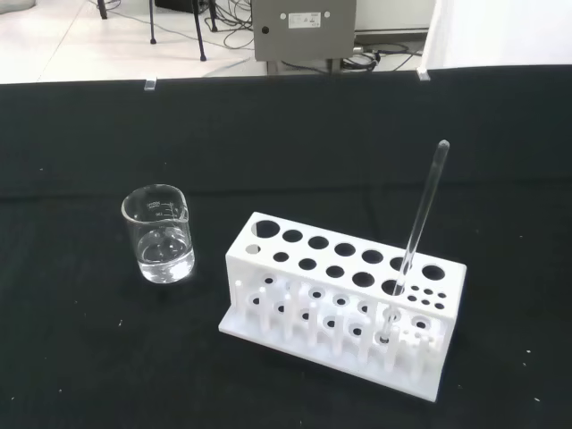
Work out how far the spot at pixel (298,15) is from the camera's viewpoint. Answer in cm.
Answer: 227.3 cm.
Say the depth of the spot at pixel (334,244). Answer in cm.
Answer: 55.6 cm.
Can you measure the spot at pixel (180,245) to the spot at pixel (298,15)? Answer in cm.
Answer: 187.5 cm.
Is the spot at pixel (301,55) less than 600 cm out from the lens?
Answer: Yes.
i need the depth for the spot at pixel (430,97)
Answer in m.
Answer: 0.948 m.
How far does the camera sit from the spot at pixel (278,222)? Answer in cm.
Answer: 58.2 cm.
